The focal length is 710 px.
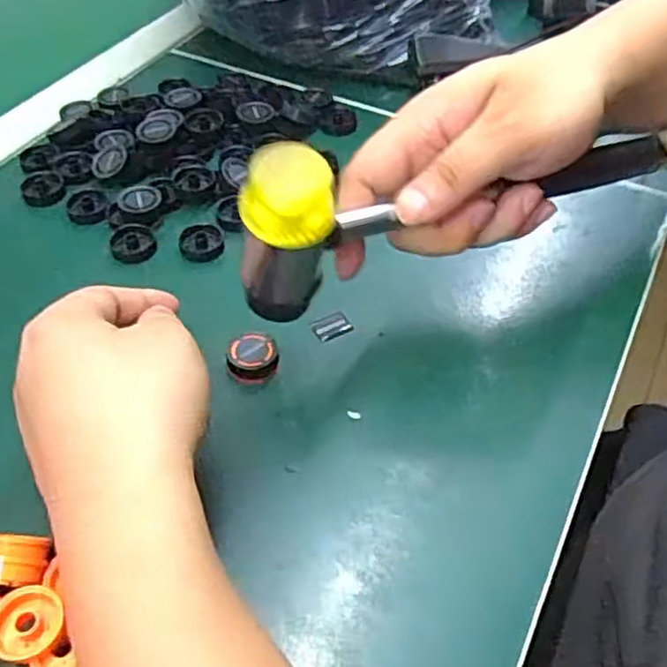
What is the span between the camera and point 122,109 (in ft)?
1.582

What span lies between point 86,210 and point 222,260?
9.5 centimetres

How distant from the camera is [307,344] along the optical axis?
0.366m

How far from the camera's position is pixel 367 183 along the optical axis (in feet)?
0.989

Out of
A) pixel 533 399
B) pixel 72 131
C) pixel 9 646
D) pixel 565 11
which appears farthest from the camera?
pixel 565 11

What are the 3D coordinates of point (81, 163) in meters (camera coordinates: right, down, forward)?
(-0.158, -0.107, 0.446)

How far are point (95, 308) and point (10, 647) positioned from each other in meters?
0.128

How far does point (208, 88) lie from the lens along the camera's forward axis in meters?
0.510

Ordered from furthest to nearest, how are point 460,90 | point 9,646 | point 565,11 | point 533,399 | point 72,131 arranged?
point 565,11 > point 72,131 > point 533,399 > point 460,90 > point 9,646

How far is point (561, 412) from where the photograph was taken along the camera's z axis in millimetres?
342

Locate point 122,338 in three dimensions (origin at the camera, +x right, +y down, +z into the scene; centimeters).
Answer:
(-7.7, 0.2, 26.0)

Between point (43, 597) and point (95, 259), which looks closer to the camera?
point (43, 597)

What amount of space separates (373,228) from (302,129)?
210mm

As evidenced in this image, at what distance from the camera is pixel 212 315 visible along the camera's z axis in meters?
0.373

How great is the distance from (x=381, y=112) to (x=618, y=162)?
21.6cm

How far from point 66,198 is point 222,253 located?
0.357ft

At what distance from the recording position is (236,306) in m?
0.379

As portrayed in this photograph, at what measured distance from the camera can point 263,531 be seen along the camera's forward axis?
31.3 cm

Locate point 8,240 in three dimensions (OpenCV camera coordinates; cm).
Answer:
(-19.0, -5.4, 41.4)

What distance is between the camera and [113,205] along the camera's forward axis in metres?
0.422

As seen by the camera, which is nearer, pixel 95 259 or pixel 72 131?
pixel 95 259

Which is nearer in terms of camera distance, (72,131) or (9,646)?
(9,646)

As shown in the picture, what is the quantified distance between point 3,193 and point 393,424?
0.276m
